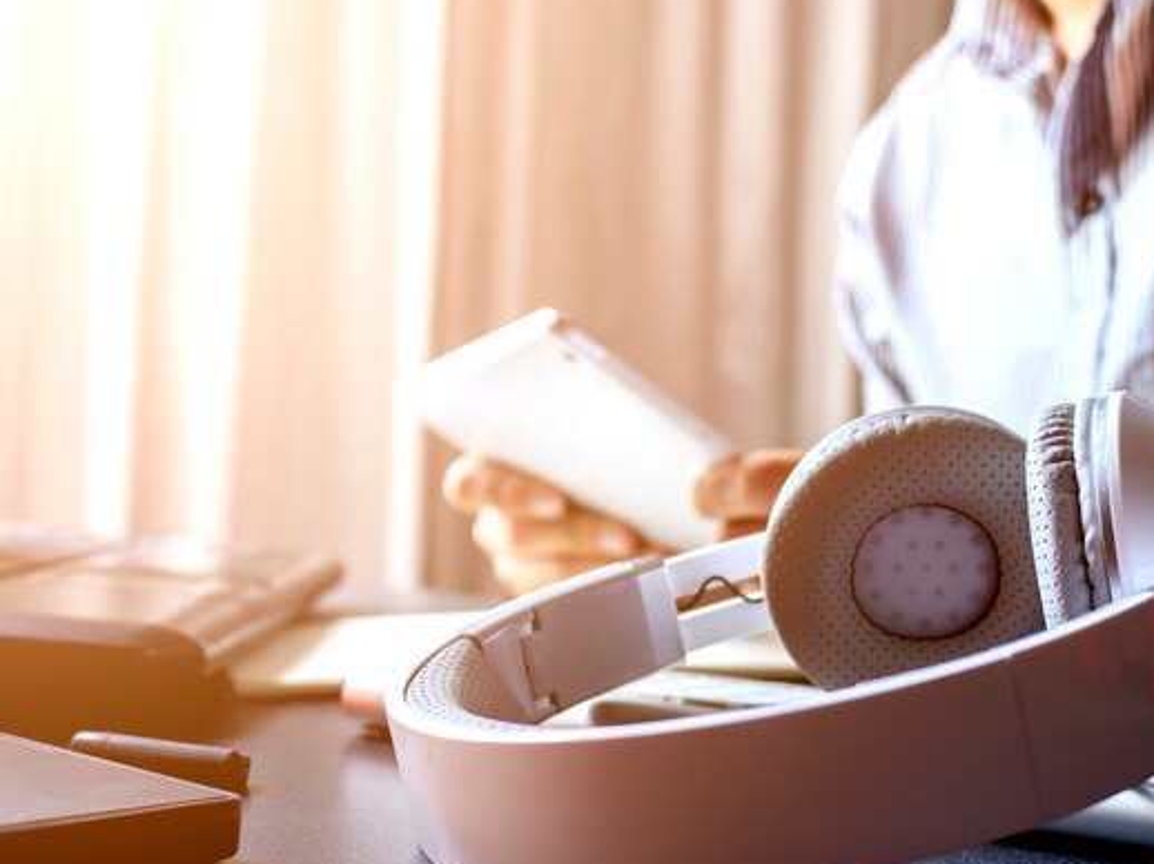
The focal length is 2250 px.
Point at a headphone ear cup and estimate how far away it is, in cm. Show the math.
Pixel: (894, 551)
Opposite edges: (787, 649), (1021, 439)
Apparent size = sqrt((1021 - 787)^2 + (649 - 439)^2) = 314 px
Actual size: about 7.5 cm
Distance = focal length * actual size / apparent size = 2250 * 7.5 / 314 = 53.7 cm
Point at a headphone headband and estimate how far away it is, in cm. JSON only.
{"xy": [840, 738], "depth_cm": 42.6}
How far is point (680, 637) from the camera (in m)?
0.604
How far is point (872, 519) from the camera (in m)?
0.535
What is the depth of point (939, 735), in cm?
42.8
